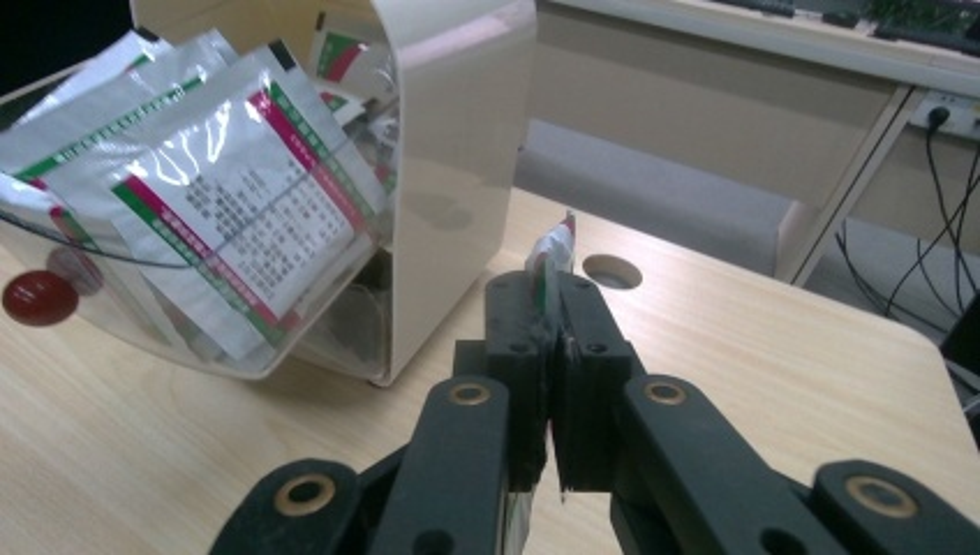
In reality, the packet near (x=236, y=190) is 3.1 inches wide.
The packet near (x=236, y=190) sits 5.9 inches from the camera.
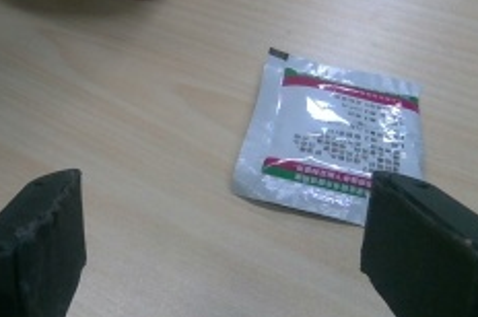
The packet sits 6.9 inches from the camera.
